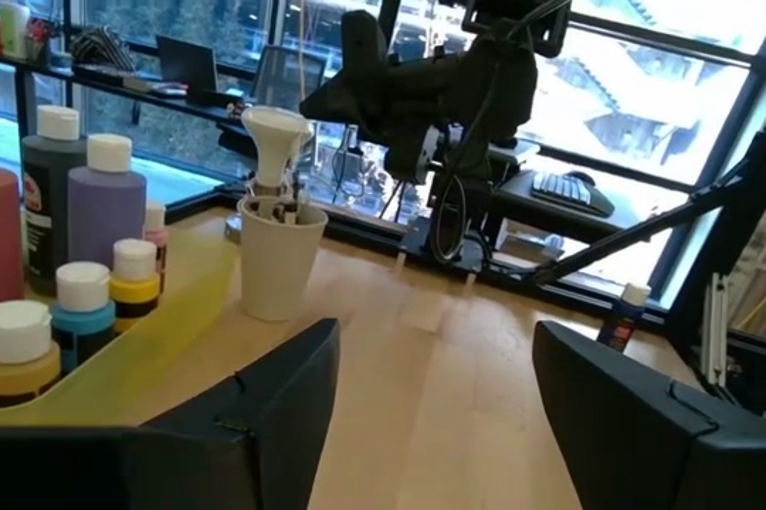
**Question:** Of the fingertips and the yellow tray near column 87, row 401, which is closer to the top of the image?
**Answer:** The fingertips are closer to the top edge than the yellow tray near column 87, row 401.

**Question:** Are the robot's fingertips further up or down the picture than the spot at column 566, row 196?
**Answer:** The robot's fingertips are further down in the picture.

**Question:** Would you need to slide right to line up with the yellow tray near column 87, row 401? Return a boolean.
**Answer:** false

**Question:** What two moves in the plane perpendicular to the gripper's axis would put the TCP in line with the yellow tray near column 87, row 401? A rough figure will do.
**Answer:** Shift 19 cm to the left and 11 cm down.

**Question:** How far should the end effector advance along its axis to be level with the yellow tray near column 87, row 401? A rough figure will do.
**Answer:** Around 12 cm to go.

